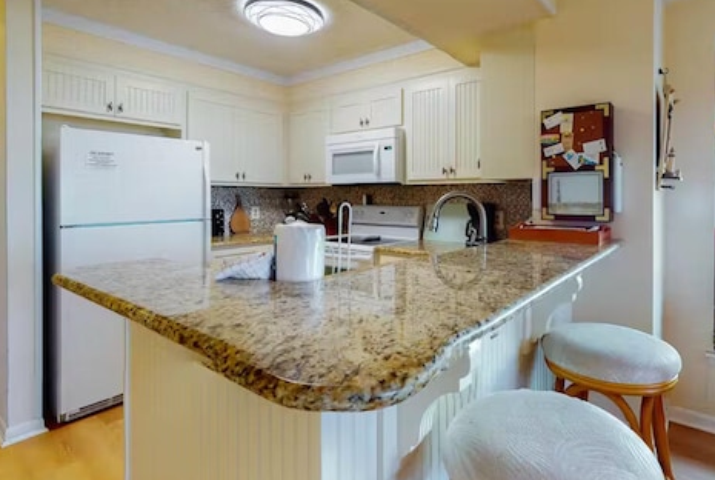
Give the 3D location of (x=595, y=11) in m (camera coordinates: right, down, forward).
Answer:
(1.10, -1.05, 1.81)

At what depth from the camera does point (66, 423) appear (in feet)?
7.89

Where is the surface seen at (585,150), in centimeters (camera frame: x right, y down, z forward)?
(103, -41, 181)

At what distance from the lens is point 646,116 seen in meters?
1.72

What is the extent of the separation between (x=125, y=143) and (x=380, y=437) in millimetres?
2421

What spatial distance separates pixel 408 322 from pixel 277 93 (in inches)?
145

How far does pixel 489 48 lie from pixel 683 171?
4.12 ft

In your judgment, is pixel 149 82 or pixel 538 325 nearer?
pixel 538 325

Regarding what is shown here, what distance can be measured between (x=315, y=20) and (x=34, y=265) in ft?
6.60

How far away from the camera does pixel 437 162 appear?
295 centimetres

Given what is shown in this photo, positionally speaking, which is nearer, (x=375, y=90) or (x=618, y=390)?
(x=618, y=390)

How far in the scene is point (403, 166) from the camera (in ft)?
10.3

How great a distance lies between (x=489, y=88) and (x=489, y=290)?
1.72 meters

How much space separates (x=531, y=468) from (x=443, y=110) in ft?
8.51

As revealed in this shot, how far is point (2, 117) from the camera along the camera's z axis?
2.21 meters

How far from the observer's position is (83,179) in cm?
236

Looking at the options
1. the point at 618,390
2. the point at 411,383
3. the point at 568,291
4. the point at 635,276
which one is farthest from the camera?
the point at 635,276

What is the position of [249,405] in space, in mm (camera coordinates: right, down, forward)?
(-183, 284, 752)

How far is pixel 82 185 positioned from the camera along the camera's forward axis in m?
2.36

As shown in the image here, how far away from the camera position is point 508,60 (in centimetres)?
215

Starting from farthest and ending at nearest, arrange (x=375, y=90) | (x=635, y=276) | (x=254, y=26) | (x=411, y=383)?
(x=375, y=90) → (x=254, y=26) → (x=635, y=276) → (x=411, y=383)

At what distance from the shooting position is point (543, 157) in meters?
1.95

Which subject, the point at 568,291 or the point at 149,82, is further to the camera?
the point at 149,82
